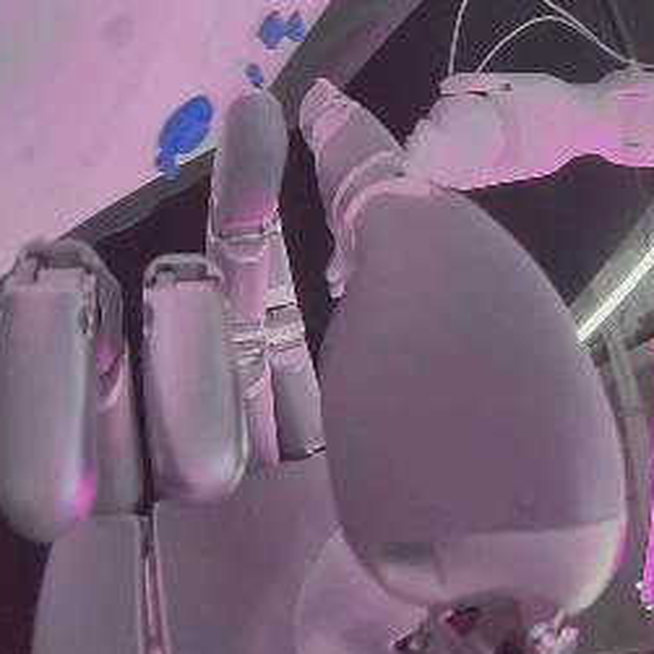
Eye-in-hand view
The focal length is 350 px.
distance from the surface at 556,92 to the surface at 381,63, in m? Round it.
about 0.43 metres
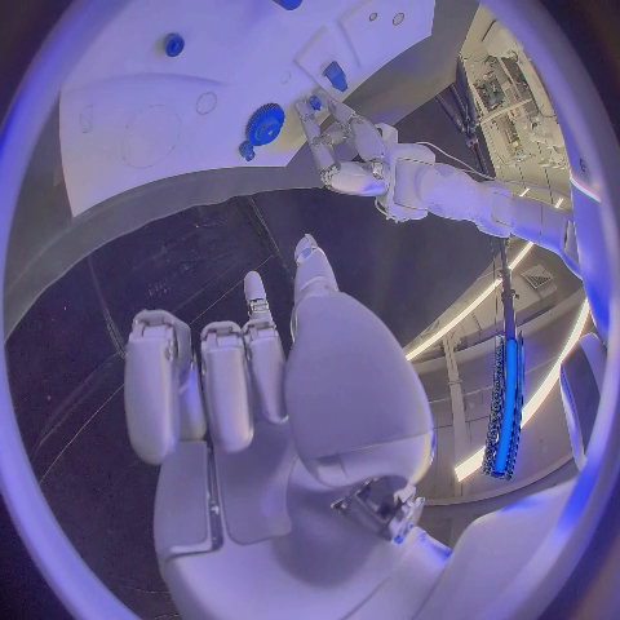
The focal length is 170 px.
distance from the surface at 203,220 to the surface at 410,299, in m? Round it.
about 1.17 metres
